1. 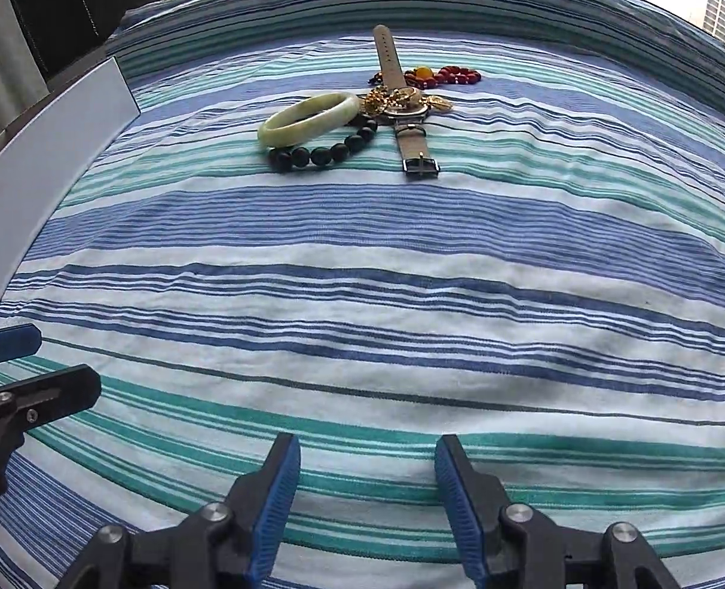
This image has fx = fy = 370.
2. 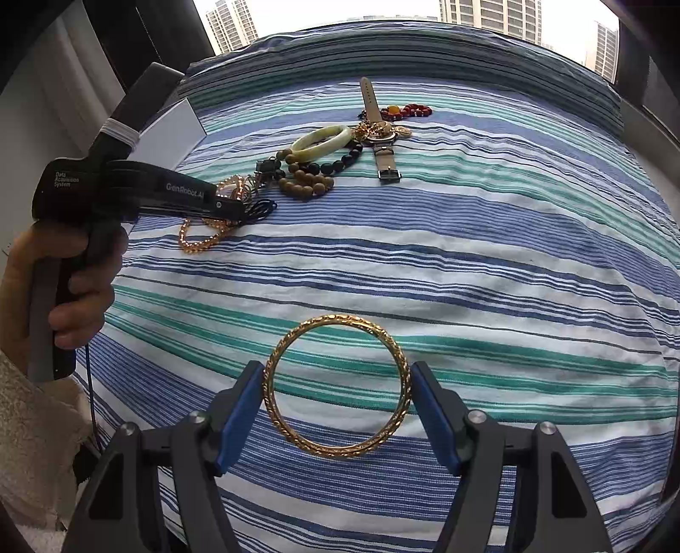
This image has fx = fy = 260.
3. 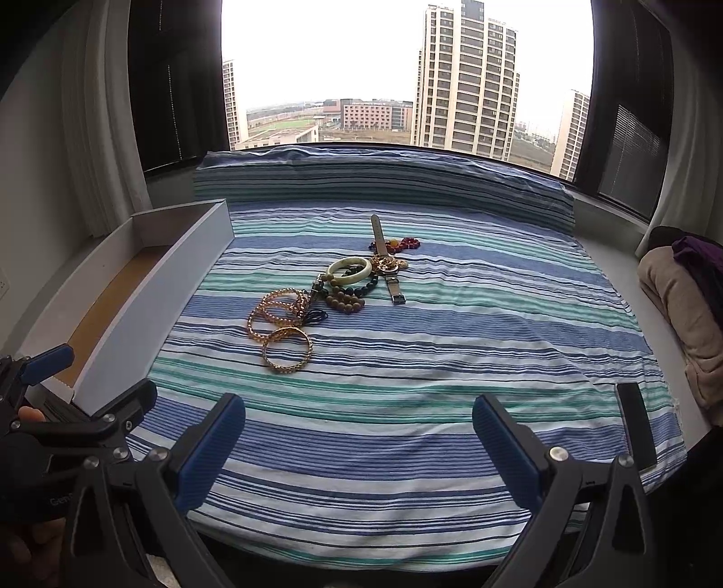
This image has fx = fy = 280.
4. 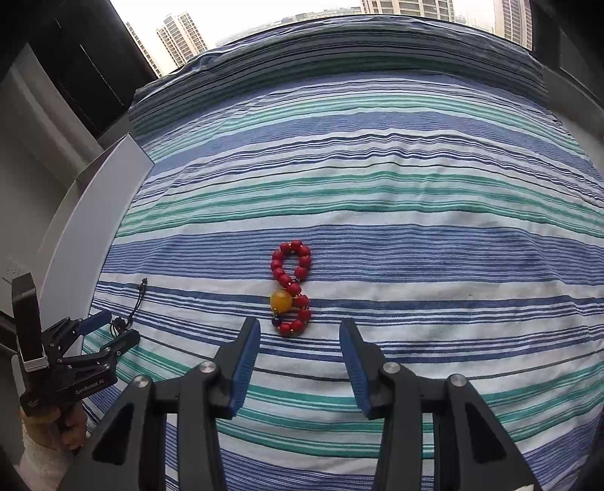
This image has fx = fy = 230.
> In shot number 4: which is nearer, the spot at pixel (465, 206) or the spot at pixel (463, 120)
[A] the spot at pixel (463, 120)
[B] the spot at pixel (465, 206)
B
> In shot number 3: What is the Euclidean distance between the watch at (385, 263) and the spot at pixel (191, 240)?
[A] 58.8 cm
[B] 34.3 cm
B
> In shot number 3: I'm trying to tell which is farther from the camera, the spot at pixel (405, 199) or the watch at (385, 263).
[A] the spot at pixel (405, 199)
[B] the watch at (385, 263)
A
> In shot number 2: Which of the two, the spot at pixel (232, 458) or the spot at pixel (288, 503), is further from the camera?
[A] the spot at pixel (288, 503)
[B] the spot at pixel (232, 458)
A
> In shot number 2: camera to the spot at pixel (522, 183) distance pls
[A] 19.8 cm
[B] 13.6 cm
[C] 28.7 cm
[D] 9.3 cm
A
